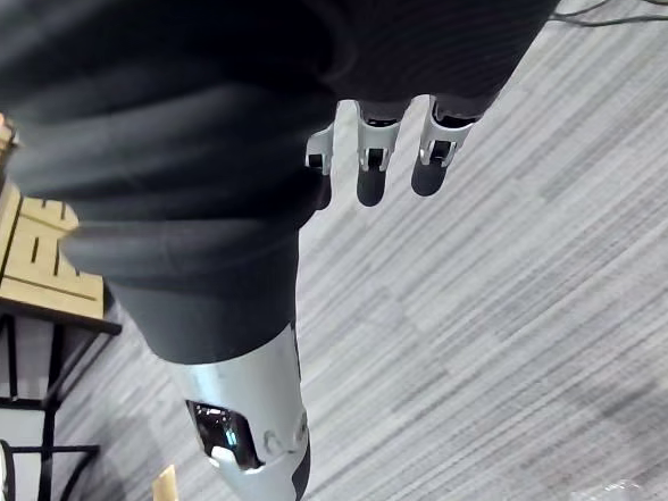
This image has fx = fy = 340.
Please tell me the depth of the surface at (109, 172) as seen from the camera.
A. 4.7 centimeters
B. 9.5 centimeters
A.
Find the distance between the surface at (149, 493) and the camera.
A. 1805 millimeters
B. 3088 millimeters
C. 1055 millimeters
C.
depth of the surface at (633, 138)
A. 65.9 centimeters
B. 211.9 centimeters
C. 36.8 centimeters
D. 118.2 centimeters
A.
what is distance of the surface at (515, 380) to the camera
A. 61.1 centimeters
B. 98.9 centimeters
A.
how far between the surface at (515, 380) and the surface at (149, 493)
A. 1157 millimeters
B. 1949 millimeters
A.
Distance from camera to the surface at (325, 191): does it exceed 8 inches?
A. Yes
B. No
B.
